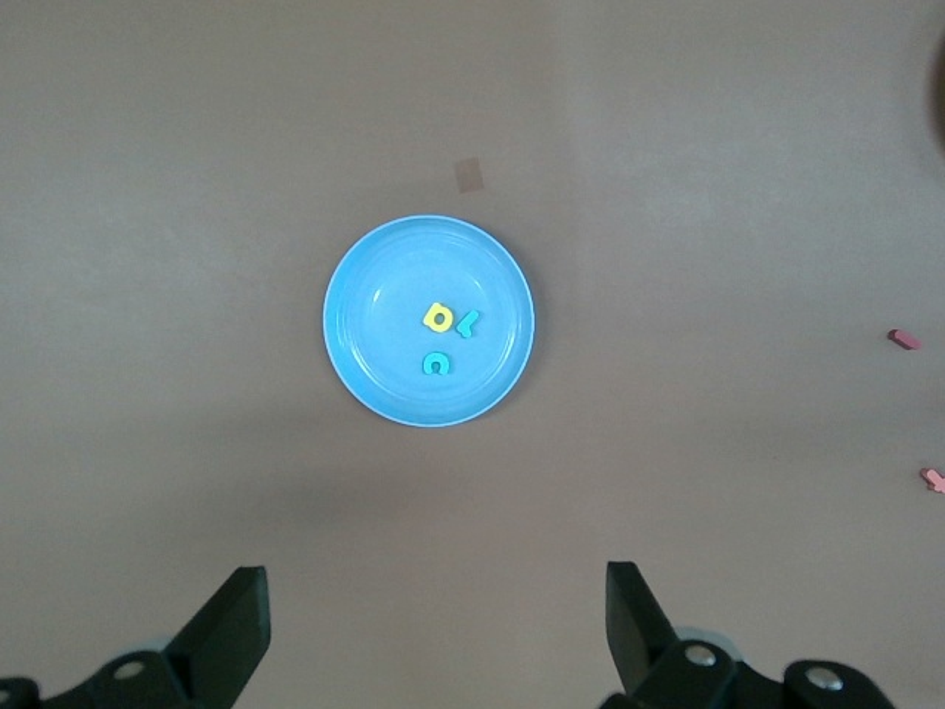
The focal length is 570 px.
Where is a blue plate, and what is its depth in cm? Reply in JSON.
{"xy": [434, 269], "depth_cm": 54.6}
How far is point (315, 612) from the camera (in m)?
0.602
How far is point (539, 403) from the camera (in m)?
0.566
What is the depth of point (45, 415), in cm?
58.2
